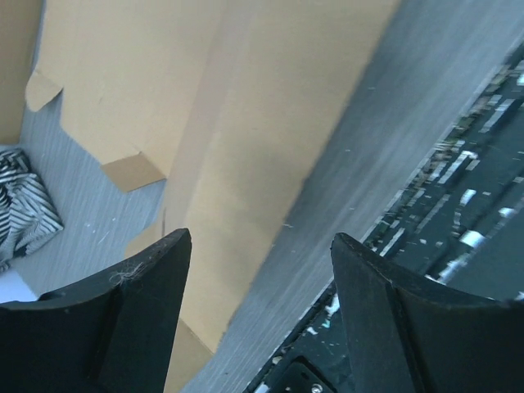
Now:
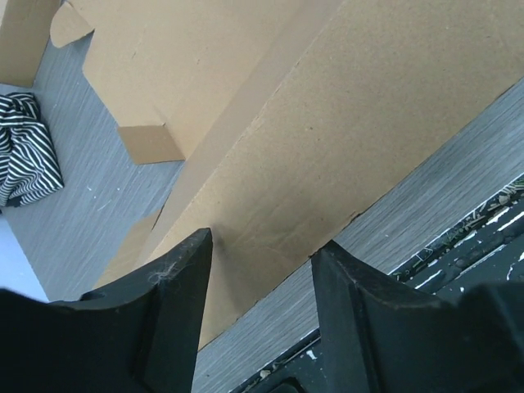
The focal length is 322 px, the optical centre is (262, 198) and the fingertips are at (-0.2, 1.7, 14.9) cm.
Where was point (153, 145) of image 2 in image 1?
[135, 172]
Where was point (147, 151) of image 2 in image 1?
[131, 179]
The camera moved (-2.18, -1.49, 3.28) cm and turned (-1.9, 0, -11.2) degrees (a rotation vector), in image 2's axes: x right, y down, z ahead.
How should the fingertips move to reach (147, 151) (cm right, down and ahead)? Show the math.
Same point in image 1: (131, 179)
Lens distortion: small
With the camera's turn undone = (131, 179) rotated by (1.9, 0, 11.2) degrees = (138, 143)
Disparity in x = 138 - 147 = -9 px, too small to triangulate
Depth ~ 33.6 cm
Right of the camera = (x - centre x) * depth / focal length = (147 - 262) * 33.6 / 322 = -12.0 cm
Down from the camera = (y - centre y) * depth / focal length = (151 - 198) * 33.6 / 322 = -4.9 cm
From the fingertips = (right, down, depth) - fingertips = (-12.0, -4.9, 33.6) - (-0.2, 1.7, 14.9) = (-11.8, -6.6, 18.7) cm
Between the fingers? no
